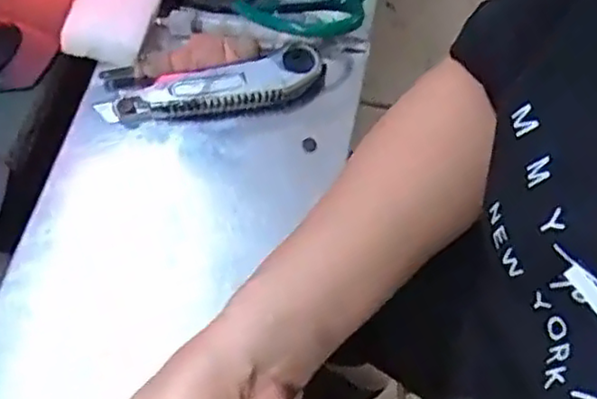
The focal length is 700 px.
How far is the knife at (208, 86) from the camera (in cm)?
51.3
